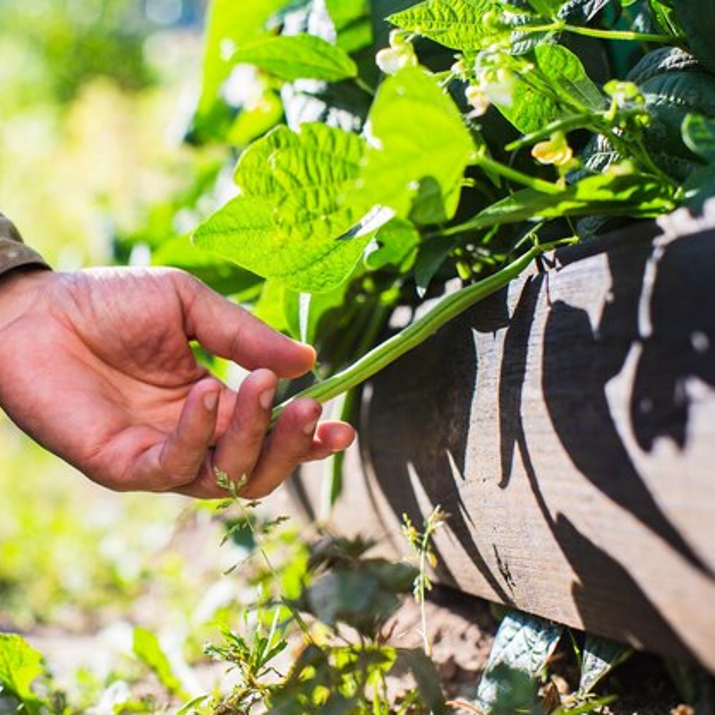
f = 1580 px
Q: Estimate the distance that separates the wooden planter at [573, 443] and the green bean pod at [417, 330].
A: 9.2cm
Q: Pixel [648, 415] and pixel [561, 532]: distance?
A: 7.1cm
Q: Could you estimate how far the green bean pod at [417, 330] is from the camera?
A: 63.6cm
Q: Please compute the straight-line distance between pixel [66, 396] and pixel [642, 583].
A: 26.3cm
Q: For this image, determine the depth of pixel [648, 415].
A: 53.0cm
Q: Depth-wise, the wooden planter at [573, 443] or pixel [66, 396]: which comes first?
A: the wooden planter at [573, 443]
